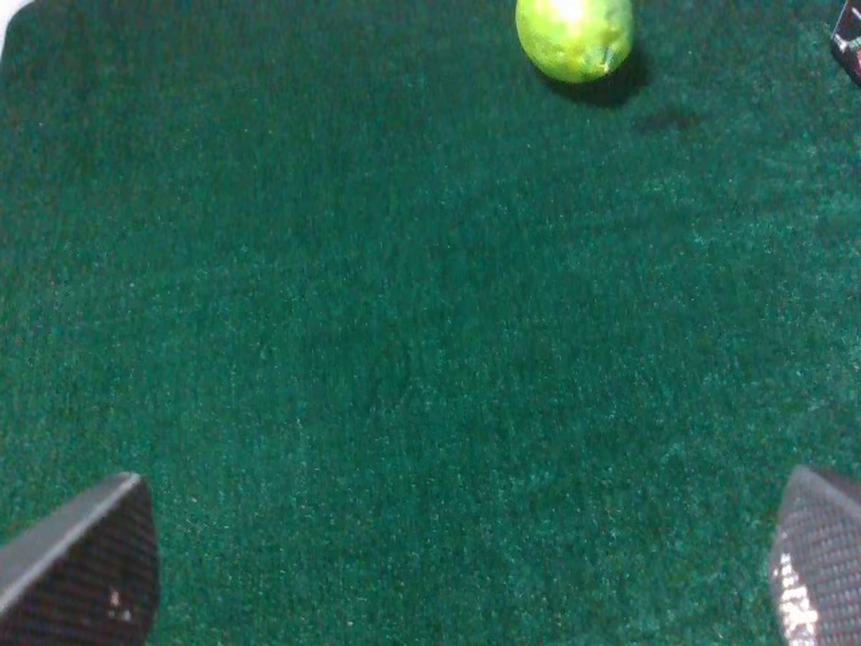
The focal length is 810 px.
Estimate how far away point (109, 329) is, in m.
0.430
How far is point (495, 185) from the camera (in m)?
0.468
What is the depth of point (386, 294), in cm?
43.2
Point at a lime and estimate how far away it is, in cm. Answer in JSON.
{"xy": [575, 32], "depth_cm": 46.4}
